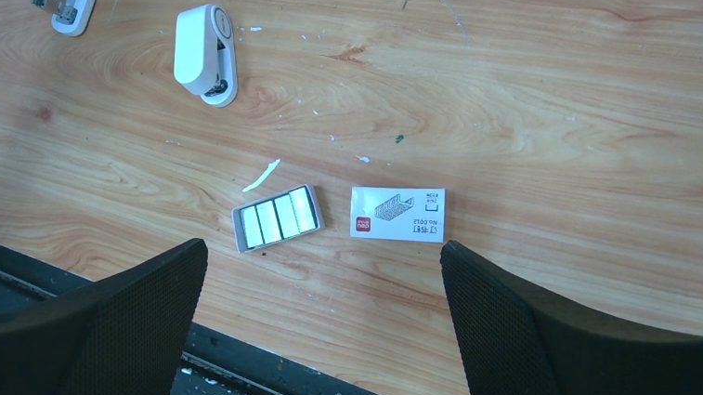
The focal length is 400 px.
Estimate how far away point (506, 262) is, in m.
0.23
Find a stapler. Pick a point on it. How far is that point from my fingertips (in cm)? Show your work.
Where the fingertips would meet: at (322, 248), depth ≈ 14.9 cm
Stapler: at (206, 72), depth ≈ 25.0 cm
Forward = object depth - fingertip depth = 25.0 - 14.9 = 10.1 cm
Right of the fingertips ≈ -7.7 cm
Down from the fingertips ≈ -9.7 cm
Total distance = √(forward² + right² + down²) = √(10.1² + (-7.7)² + (-9.7)²) = 16.0 cm
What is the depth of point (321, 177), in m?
0.26
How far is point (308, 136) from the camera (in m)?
0.27
